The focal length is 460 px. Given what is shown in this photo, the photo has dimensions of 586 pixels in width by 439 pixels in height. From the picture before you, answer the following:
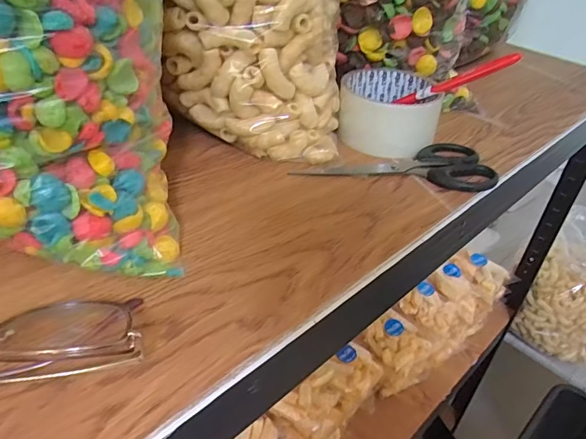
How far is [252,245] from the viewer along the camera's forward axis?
0.27 meters

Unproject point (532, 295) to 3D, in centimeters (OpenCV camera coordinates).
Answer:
(42.7, 13.6, 80.0)

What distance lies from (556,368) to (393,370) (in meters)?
0.43

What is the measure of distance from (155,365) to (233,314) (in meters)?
0.04

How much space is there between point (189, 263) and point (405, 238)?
12.9cm

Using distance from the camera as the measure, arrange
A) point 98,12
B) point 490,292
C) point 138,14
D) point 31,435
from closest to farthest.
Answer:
point 31,435
point 98,12
point 138,14
point 490,292

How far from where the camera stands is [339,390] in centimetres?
61.9

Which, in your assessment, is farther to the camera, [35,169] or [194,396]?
[35,169]

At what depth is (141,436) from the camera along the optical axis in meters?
0.18

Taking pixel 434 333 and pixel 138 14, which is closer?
pixel 138 14

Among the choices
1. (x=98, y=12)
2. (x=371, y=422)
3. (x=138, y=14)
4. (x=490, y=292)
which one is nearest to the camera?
(x=98, y=12)

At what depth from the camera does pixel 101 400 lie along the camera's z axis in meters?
0.19

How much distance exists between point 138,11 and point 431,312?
0.59m

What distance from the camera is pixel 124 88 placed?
0.23 metres

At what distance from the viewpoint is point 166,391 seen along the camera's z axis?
19.2 centimetres

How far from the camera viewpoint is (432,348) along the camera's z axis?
26.59 inches

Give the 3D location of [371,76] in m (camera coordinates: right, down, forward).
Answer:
(0.070, -0.126, 0.405)

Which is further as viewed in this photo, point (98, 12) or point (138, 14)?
point (138, 14)

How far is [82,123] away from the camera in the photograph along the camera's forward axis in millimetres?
214

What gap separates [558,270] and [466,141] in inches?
20.67

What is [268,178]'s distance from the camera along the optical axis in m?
0.33

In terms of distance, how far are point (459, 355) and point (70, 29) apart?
726mm

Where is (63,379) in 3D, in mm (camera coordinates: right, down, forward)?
(-93, 65, 193)
